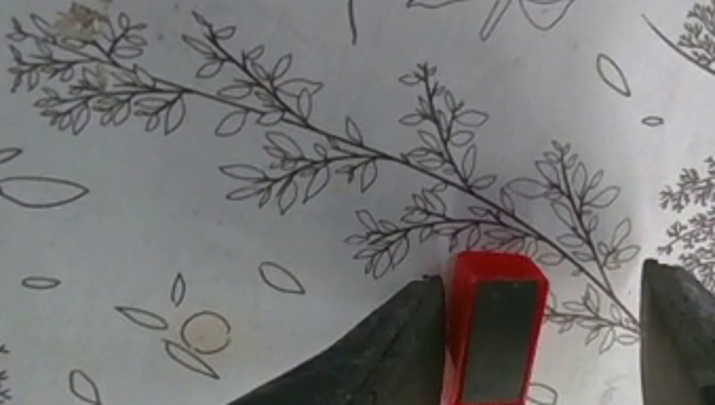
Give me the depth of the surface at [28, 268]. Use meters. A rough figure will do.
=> About 0.14m.
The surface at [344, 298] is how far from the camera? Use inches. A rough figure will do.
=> About 6in.
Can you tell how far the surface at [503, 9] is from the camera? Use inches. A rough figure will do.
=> About 5in.
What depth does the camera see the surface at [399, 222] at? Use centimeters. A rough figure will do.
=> About 15cm.
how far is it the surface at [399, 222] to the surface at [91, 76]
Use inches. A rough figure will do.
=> About 2in.
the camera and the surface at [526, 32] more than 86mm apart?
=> Yep.
